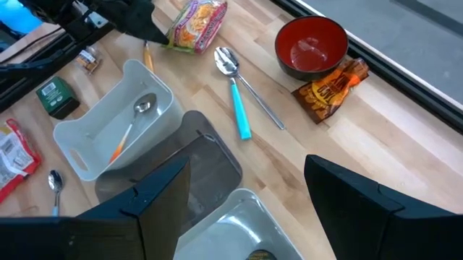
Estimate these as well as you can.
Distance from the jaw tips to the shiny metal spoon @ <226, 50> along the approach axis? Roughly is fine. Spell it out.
fifteen inches
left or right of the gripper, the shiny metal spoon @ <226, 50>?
left
